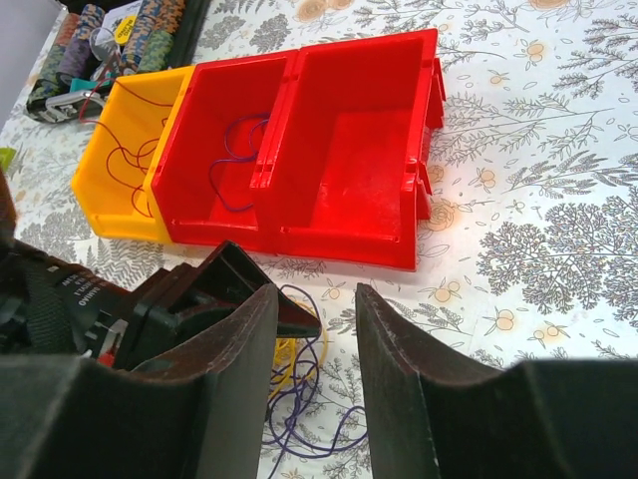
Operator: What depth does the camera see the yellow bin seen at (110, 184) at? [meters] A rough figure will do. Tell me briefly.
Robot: About 0.44 m.
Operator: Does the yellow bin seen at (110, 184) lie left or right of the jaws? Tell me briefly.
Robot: Hmm, left.
